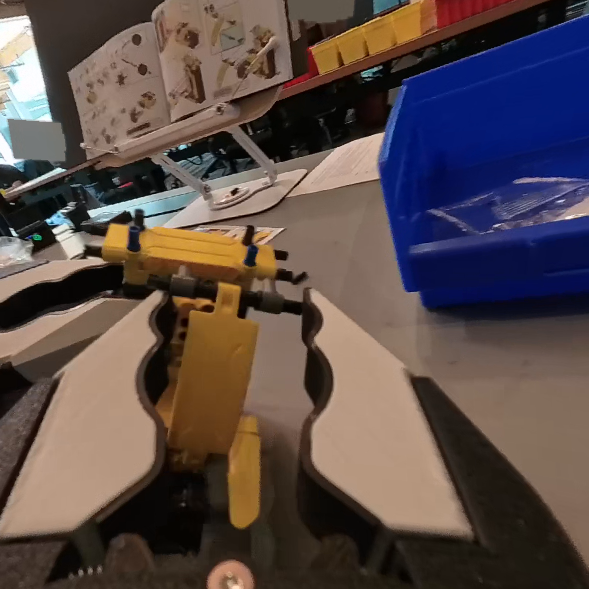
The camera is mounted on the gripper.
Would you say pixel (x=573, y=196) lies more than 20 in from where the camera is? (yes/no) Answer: No
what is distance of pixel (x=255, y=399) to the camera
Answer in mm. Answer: About 250 mm from the camera.
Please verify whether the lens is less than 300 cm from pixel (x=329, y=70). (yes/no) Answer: Yes
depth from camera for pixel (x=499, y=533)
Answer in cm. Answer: Approximately 6.4 cm.
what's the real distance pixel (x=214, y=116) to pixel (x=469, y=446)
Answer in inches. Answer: approx 20.2 in
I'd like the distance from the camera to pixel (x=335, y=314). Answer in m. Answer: Its depth is about 0.120 m.
